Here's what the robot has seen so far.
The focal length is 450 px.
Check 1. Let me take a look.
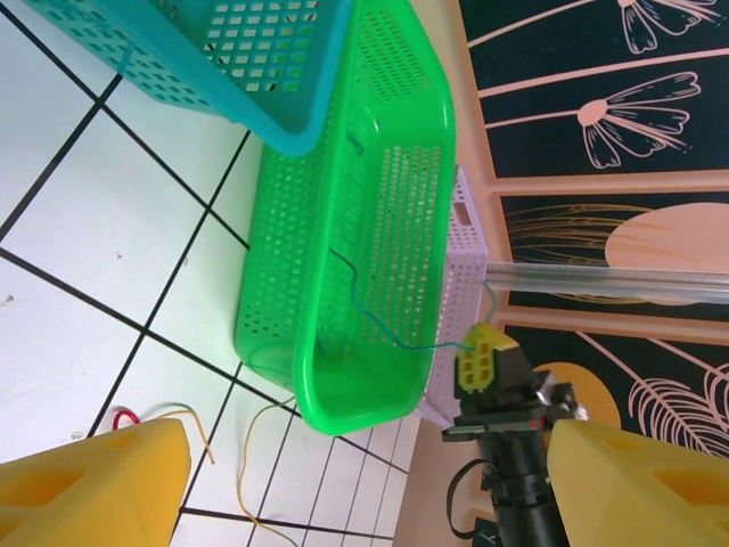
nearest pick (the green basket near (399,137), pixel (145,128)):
Pixel (145,128)
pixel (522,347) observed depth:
85.8 cm
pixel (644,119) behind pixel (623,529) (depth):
48.2 cm
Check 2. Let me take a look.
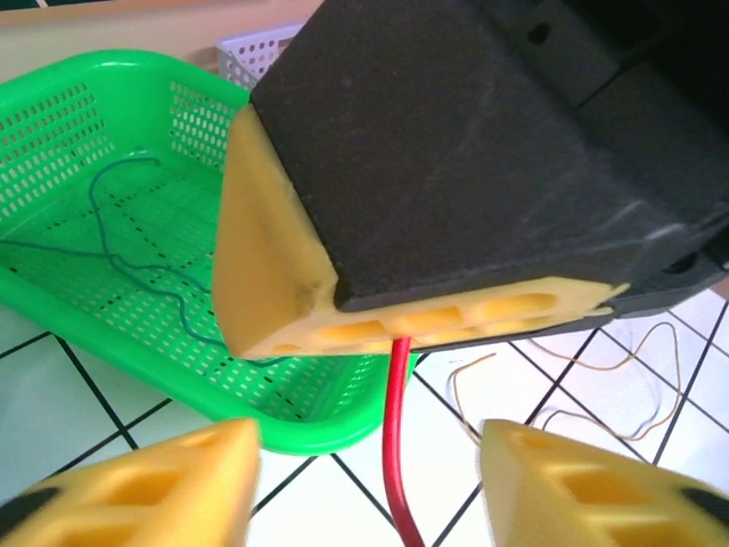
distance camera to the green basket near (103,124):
42.4 cm
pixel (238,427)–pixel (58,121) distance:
41.5 cm
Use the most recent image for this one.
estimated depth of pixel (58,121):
38.3 cm
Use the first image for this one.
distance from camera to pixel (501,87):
56.7 cm
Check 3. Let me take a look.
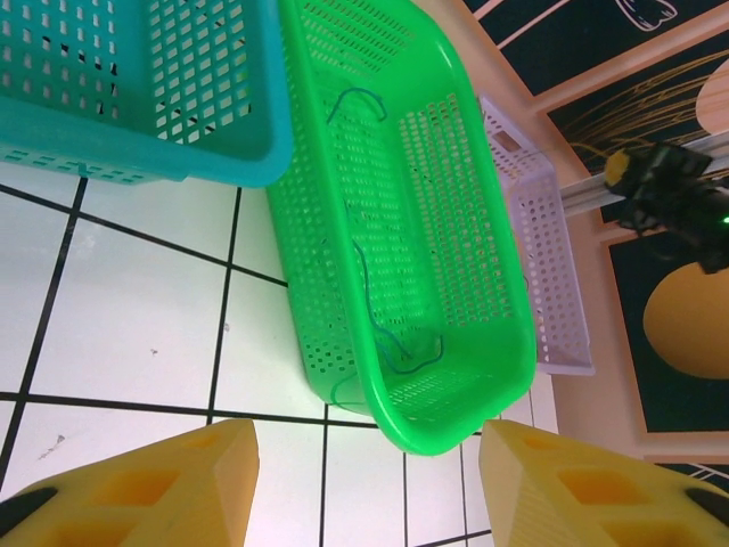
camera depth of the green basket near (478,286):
47.1 cm
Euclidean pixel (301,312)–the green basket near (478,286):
21.7 cm
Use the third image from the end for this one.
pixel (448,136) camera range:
54.1 cm
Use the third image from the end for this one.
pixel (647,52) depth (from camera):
48.1 cm
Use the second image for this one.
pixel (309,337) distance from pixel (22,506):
4.5 cm
